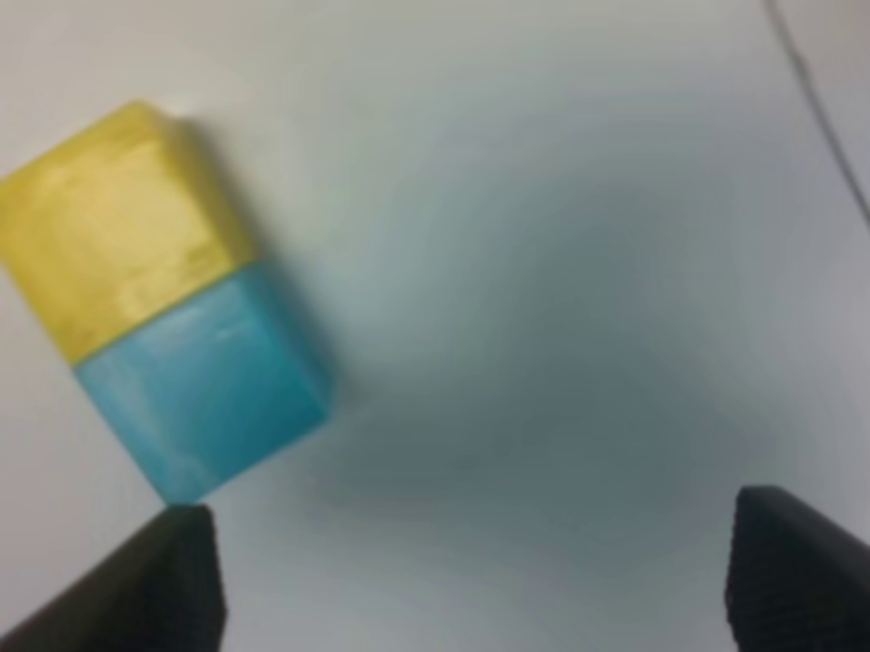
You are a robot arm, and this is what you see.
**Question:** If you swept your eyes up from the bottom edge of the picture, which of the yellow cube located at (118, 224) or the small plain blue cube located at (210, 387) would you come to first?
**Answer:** the small plain blue cube

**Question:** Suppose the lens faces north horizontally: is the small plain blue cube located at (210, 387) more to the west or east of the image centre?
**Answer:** west

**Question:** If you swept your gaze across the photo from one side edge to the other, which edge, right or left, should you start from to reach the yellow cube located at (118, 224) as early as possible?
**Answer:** left

